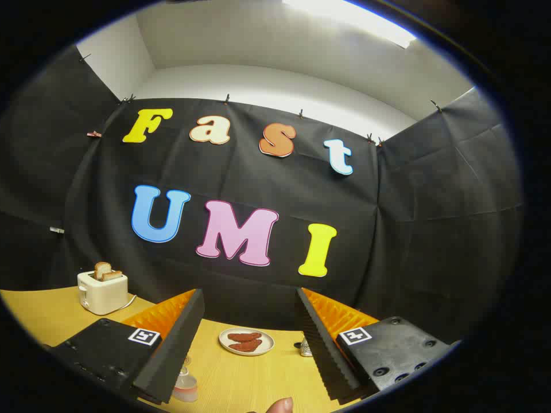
quick q: the point at x=159, y=202 farther from cam than the plate at x=247, y=342? (yes/no)
Yes.

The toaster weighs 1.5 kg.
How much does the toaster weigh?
The toaster weighs 1.5 kg.

Depth to the point at x=155, y=97, please. Answer in a sentence.
Measured from the camera, the point at x=155, y=97 is 1070 millimetres away.

What's the distance from my viewpoint to the point at x=371, y=194? Answer in a sentence.
Measured from the camera, the point at x=371, y=194 is 1026 millimetres away.

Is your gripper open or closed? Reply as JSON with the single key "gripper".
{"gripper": "open"}

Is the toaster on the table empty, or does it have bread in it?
The toaster has bread sticking out of its top.

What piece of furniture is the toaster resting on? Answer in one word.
Table

